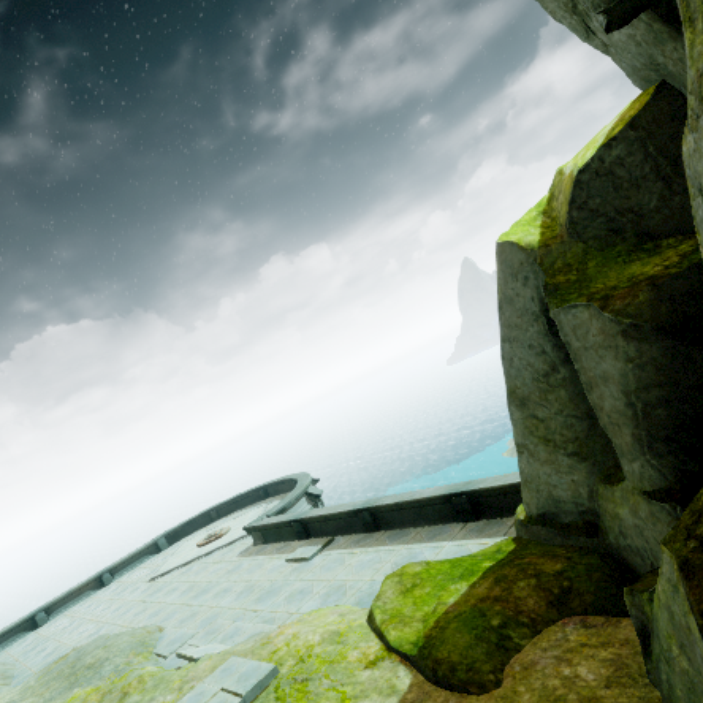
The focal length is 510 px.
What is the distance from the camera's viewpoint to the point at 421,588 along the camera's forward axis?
9267 mm

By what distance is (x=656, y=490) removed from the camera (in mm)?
6918

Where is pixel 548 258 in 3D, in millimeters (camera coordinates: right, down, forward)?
(2907, -1345, 8260)

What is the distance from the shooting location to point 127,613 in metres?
18.9

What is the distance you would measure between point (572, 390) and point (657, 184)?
121 inches

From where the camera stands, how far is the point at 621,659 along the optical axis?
19.8ft

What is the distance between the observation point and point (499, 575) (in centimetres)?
835

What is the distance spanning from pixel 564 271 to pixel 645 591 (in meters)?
4.36

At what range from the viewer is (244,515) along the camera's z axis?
91.6ft

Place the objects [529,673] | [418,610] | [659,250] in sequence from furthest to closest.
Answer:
[418,610], [659,250], [529,673]

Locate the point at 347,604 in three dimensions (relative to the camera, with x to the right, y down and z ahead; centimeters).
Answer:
(-14, 606, 1169)

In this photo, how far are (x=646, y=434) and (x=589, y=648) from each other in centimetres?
274

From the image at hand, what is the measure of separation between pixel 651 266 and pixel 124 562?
2963 centimetres

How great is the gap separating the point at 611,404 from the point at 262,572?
13.6 m

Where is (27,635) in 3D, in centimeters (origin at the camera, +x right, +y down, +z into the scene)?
(-1644, 1445, 2275)

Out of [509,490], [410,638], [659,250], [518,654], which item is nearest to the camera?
[518,654]

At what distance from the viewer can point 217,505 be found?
102ft

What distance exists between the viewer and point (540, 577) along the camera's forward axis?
314 inches

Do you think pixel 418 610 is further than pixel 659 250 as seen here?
Yes

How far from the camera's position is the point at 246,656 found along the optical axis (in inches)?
385

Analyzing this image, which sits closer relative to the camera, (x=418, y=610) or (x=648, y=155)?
(x=648, y=155)

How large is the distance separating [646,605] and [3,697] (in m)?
18.5

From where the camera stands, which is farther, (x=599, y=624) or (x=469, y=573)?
(x=469, y=573)
